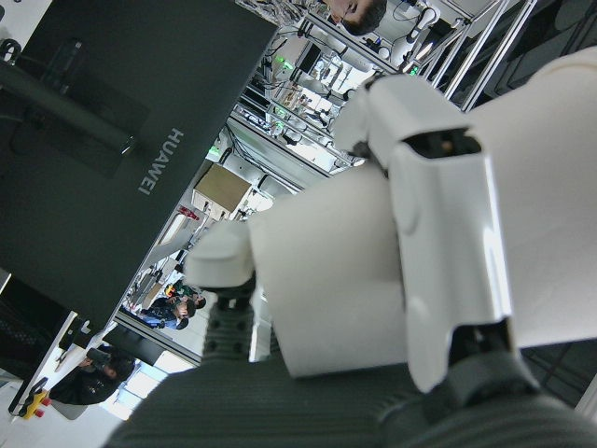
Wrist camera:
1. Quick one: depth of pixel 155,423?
0.095 m.
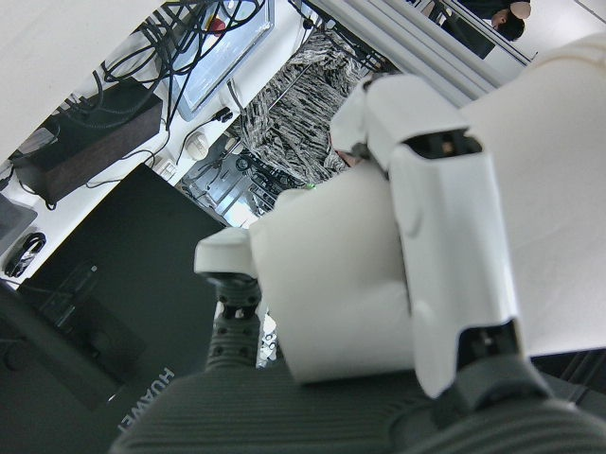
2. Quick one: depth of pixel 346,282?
0.103 m.
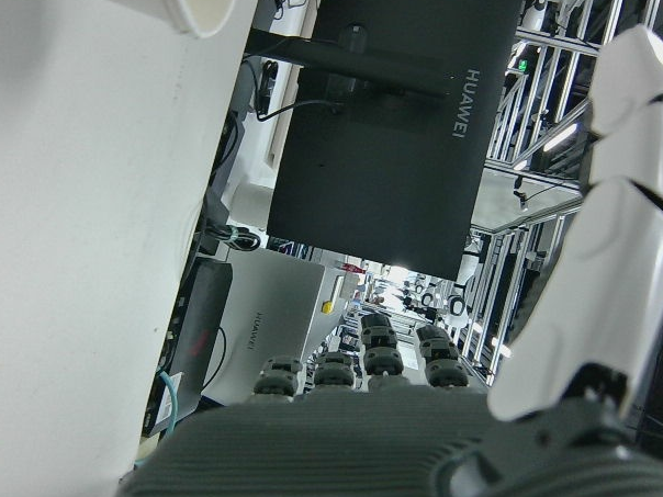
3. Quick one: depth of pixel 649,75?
0.101 m.
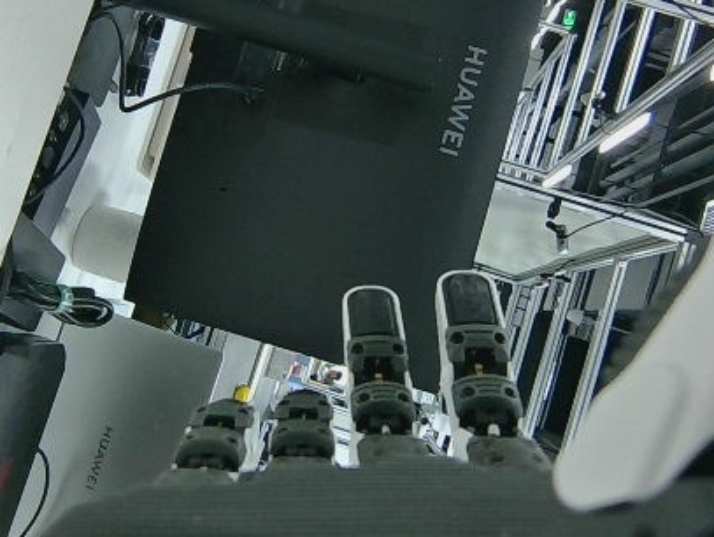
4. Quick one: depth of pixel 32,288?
0.676 m.
